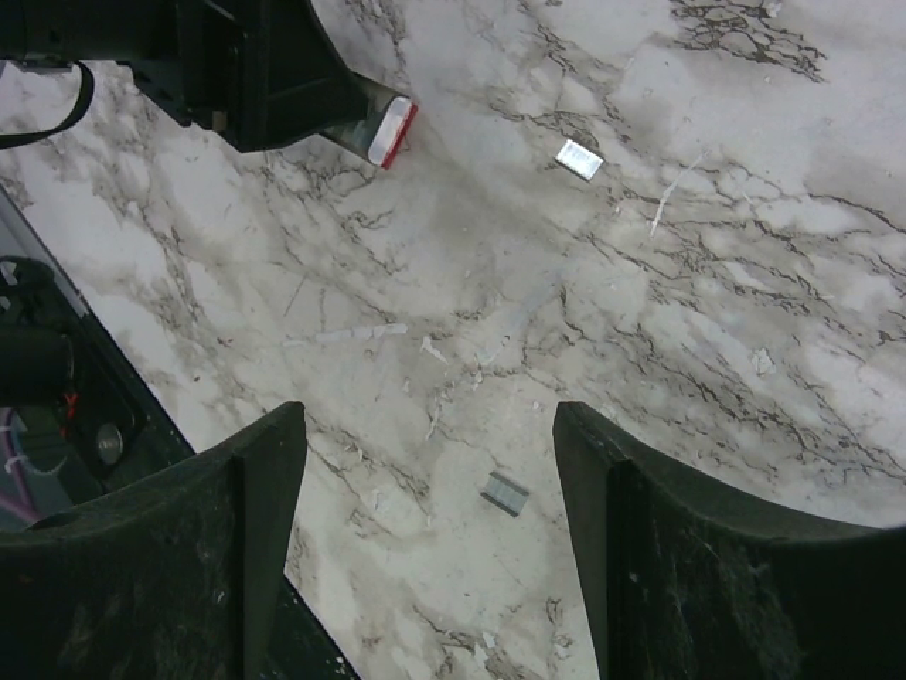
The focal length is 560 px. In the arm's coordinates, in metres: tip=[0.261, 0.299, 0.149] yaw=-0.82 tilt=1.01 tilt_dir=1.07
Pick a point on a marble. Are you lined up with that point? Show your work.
Marble: pixel (463, 289)
Where the gripper would land if lowered vertically: (561, 393)
Offset right in the image ≈ -0.051 m
Offset up in the image ≈ 0.053 m
Image right, in the arm's axes = (cos(yaw), sin(yaw)) = (cos(-0.82), sin(-0.82)) = (0.682, -0.731)
Image up, in the arm's axes = (-sin(yaw), cos(yaw)) = (0.731, 0.682)
Move = offset right × image right + offset up × image up = -0.051 × (0.682, -0.731) + 0.053 × (0.731, 0.682) = (0.004, 0.073) m
Target = tip + move = (0.261, 0.299) + (0.004, 0.073) = (0.265, 0.372) m
Length of the move = √(0.004² + 0.073²) = 0.073 m
Lined up (within 0.02 m)? 0.073 ≥ 0.02, so no
